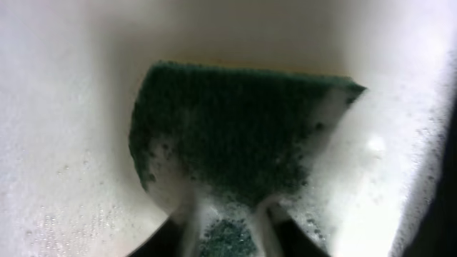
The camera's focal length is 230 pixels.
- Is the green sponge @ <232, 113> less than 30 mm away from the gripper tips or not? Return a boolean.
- False
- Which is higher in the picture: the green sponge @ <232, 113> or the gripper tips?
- The green sponge @ <232, 113>
